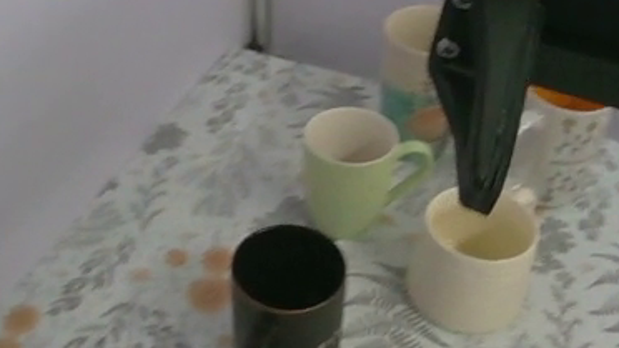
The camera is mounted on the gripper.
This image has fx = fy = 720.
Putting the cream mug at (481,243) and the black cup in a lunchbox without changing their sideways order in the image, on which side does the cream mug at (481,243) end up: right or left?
right
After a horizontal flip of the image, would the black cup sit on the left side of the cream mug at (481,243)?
no
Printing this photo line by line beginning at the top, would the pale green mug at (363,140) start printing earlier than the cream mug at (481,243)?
yes
